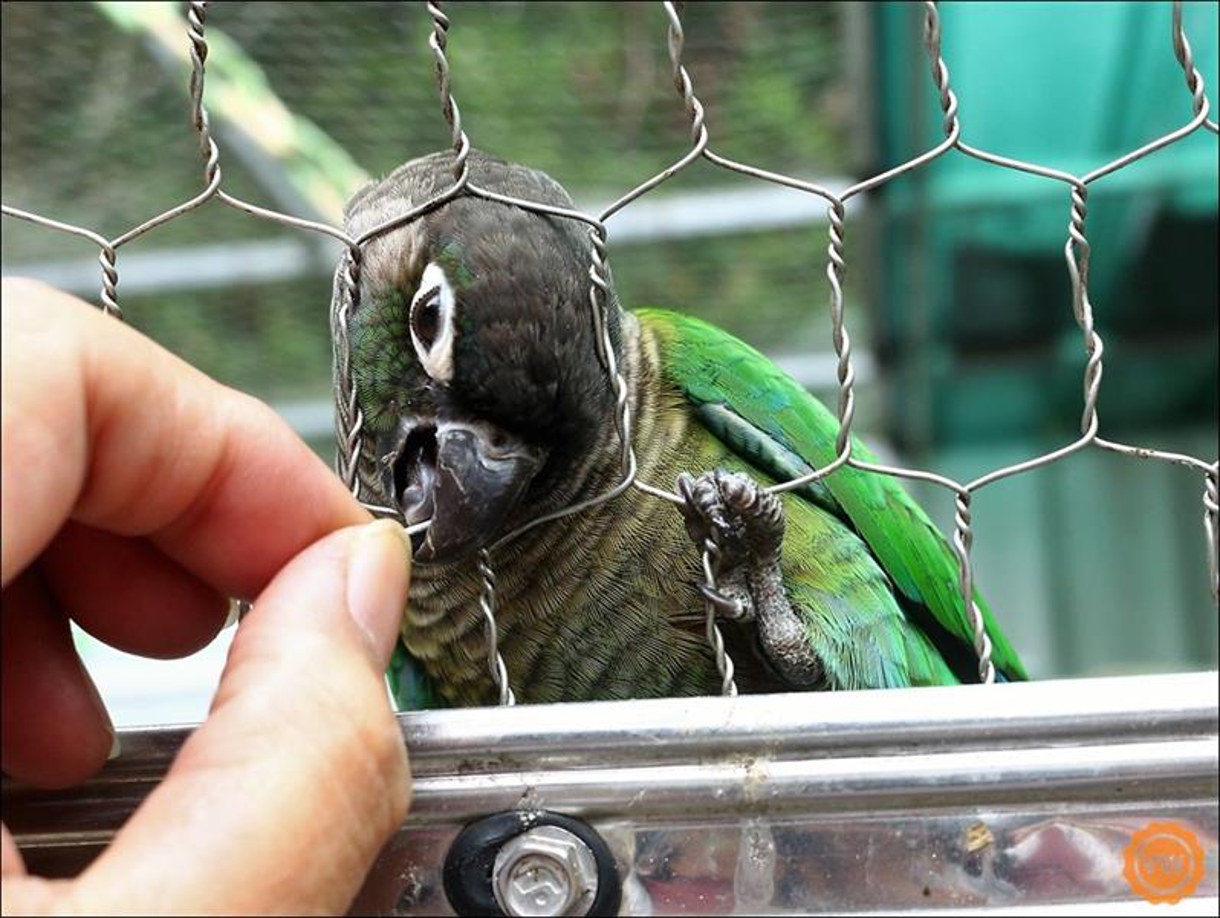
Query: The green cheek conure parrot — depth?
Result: Roughly 0.187 metres
